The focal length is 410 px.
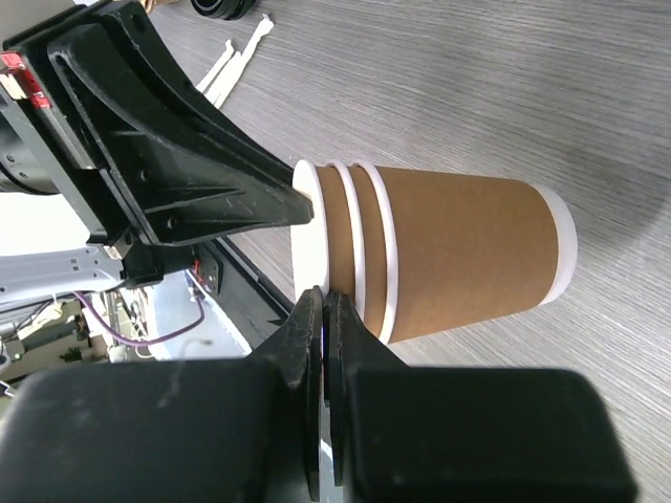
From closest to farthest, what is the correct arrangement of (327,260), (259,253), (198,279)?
(327,260), (259,253), (198,279)

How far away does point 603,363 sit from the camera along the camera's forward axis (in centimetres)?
24.7

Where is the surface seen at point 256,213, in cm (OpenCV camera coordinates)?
(-4.1, -1.9, 20.9)

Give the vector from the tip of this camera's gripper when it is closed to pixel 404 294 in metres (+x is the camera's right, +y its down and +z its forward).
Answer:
(0.028, -0.001, 0.006)

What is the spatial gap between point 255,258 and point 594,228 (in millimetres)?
415

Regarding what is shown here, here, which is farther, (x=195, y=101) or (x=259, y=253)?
(x=259, y=253)

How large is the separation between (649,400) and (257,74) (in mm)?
444

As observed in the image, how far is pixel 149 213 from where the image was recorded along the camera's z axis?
0.20 meters

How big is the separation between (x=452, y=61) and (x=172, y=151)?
7.68 inches

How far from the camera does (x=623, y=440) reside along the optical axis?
9.79 inches

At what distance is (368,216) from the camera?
0.15 metres

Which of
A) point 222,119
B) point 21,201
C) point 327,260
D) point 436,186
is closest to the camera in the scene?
point 327,260

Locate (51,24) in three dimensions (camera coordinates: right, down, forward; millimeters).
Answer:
(-111, -88, 159)

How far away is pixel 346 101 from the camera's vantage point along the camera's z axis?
358mm

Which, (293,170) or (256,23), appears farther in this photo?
(256,23)

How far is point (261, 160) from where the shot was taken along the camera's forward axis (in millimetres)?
200

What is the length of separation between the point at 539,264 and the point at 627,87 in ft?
0.36

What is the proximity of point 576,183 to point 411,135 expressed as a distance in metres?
0.12

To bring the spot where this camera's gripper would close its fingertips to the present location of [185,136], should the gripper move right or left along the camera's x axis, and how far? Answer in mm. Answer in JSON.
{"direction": "left", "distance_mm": 64}

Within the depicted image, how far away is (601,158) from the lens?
0.22 m

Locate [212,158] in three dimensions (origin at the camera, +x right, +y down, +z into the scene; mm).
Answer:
(-56, -41, 184)

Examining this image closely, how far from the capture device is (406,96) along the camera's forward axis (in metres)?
0.31

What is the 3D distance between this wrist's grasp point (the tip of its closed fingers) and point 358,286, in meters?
0.01

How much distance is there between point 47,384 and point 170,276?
2.892 ft

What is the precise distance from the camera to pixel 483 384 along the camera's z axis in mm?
34

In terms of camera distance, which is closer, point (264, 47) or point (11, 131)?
point (11, 131)

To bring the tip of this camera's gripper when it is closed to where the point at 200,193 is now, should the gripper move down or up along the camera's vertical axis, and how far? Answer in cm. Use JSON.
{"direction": "up", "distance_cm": 4.6}
